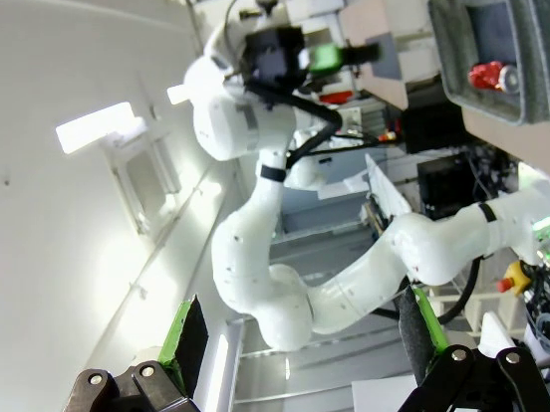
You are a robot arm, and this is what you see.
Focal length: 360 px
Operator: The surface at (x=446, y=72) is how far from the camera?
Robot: ~0.66 metres
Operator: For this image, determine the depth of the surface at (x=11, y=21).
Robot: ~1.54 metres
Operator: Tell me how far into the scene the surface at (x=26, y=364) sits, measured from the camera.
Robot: ~1.27 metres
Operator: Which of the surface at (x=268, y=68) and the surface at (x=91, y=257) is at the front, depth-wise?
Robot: The surface at (x=268, y=68)
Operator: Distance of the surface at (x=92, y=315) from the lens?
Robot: ~1.84 metres
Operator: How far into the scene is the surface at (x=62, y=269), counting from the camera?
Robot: ~1.72 metres
